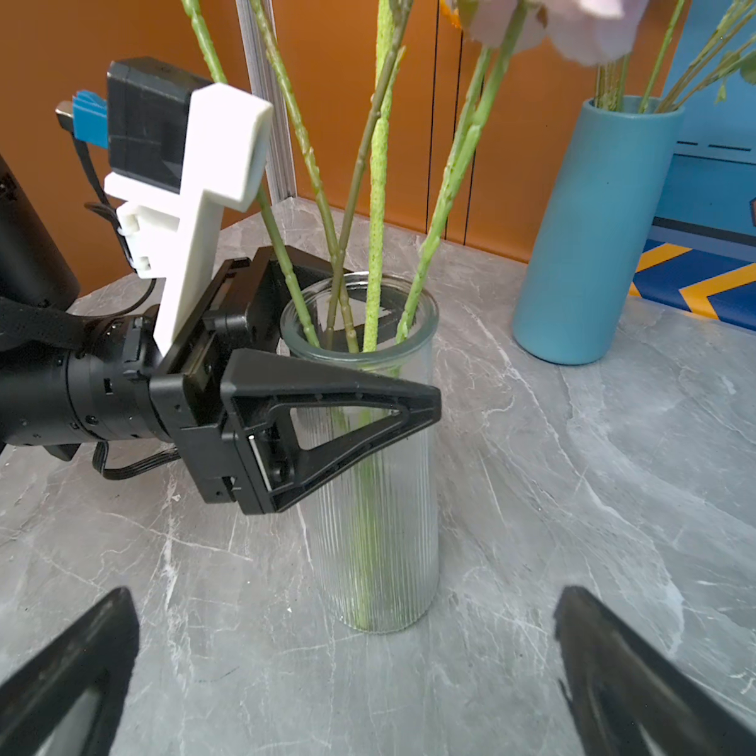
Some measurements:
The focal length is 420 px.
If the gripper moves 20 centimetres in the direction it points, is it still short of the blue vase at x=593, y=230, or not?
Yep

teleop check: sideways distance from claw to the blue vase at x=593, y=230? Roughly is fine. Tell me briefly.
21 centimetres to the right, roughly.

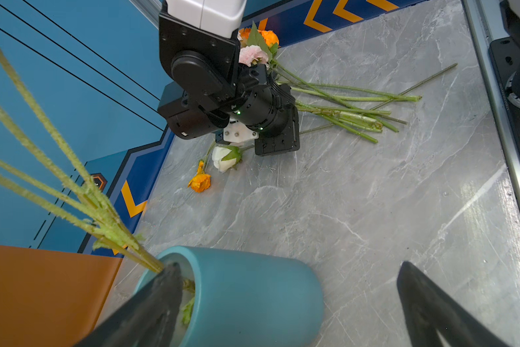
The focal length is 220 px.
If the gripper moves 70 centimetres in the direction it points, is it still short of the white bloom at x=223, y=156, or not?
Nope

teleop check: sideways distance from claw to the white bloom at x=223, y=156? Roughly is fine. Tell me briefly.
13 centimetres to the left, roughly.

